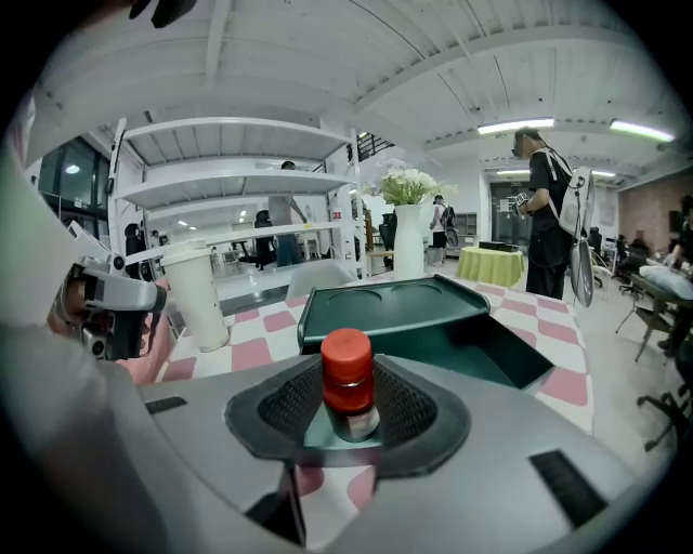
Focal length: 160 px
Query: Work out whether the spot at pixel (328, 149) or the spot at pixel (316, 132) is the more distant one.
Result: spot at pixel (328, 149)
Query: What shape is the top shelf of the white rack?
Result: The top shelf is a long, flat rectangle.
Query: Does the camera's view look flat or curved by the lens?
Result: Curved, like a fisheye view
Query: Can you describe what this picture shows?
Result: A gripper holds a small red-topped bottle over a checkered table with a dark green container, a white cup and a vase of flowers, while people stand in a large white room behind.
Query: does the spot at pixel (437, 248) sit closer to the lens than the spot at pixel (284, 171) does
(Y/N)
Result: N
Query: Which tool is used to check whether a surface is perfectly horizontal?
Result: A spirit level
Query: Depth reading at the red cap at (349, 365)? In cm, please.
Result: 9.7
